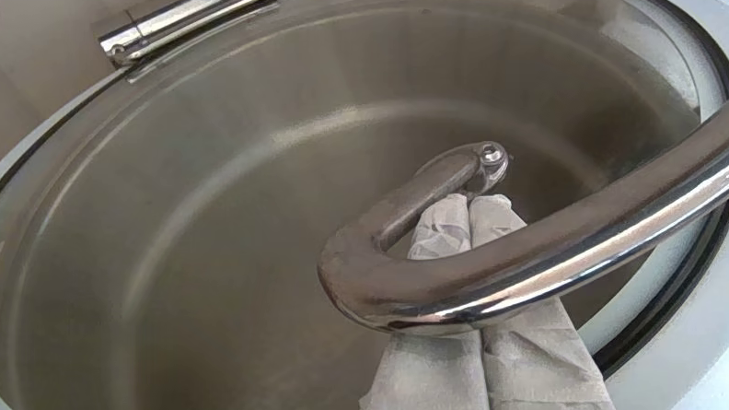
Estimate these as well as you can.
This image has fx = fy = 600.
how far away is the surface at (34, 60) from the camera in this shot That's 13.2 in.
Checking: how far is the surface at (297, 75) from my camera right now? 12.8 in from the camera.
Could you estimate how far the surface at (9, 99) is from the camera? The camera is 13.4 in from the surface at (9, 99).
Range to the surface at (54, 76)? The depth is 13.6 in.
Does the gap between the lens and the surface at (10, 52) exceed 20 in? no
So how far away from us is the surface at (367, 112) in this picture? Looks like 13.0 in.
